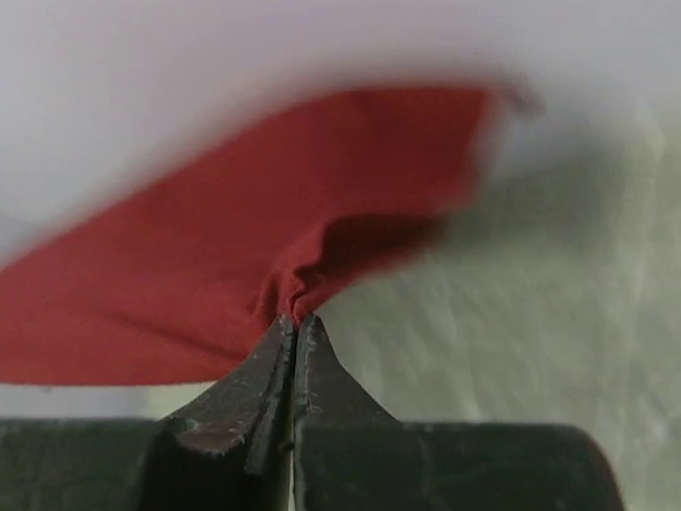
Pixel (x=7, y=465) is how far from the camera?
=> 3.1 cm
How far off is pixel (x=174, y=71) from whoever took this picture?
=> 50.5 cm
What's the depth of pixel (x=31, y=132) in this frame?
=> 61.4 cm
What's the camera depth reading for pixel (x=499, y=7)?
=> 40.8 cm
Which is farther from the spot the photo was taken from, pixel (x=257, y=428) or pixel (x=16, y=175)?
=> Pixel (x=16, y=175)
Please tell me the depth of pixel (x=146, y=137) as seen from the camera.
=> 61.0 cm
